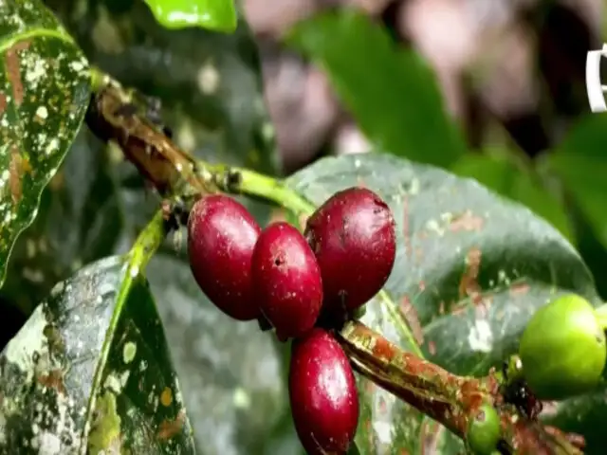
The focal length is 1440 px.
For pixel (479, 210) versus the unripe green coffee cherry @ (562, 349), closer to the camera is the unripe green coffee cherry @ (562, 349).
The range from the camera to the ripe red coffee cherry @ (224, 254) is 0.17 meters.
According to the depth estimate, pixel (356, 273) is 0.17 meters from the camera.
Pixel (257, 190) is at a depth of 0.20 meters.
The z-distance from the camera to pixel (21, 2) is 0.20 meters.
